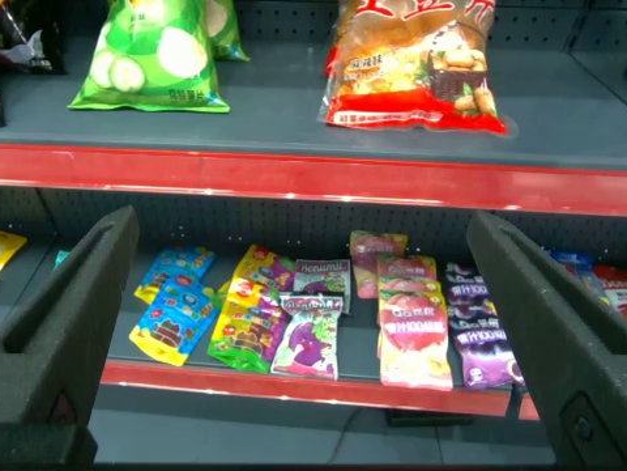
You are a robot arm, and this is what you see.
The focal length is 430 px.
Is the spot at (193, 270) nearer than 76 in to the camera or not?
yes
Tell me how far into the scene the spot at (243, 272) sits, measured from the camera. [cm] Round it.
about 79 cm
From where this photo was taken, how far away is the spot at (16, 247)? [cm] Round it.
about 80 cm
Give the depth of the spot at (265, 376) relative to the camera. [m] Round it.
about 0.66 m
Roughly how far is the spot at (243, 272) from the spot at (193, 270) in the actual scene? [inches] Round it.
about 4 in
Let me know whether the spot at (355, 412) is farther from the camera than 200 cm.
no
